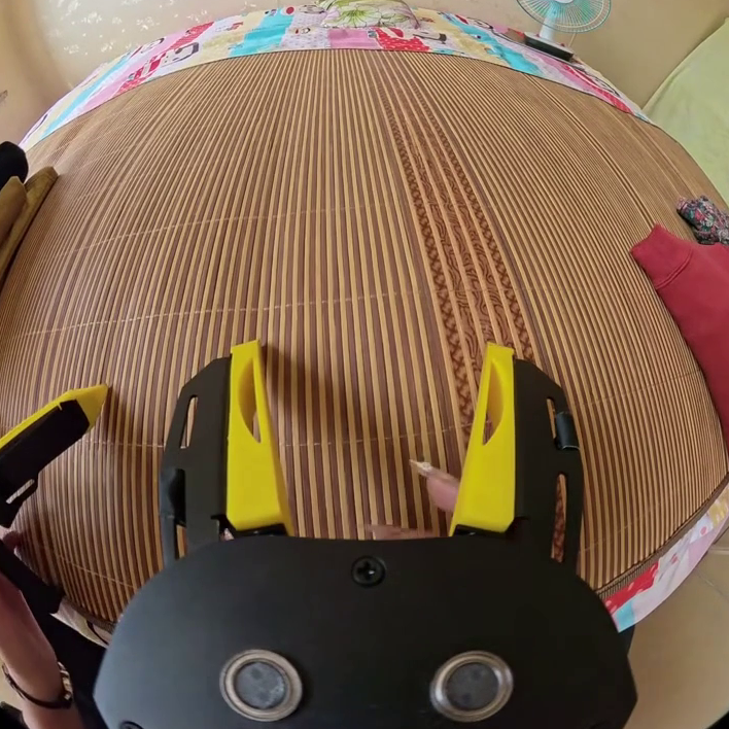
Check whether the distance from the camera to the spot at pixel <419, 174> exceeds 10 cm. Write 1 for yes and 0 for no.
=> 1
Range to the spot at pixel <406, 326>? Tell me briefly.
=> The camera is 17.4 cm from the spot at pixel <406, 326>.
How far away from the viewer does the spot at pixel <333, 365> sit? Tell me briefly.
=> I'd estimate 16.5 cm.
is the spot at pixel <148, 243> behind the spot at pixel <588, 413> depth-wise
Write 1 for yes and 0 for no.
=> 1
